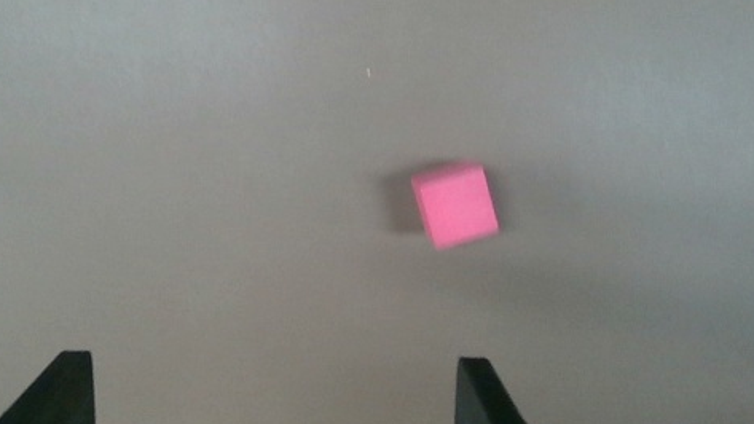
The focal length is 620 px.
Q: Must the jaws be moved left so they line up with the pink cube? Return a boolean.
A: false
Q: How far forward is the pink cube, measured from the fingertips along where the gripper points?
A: 39.3 centimeters.
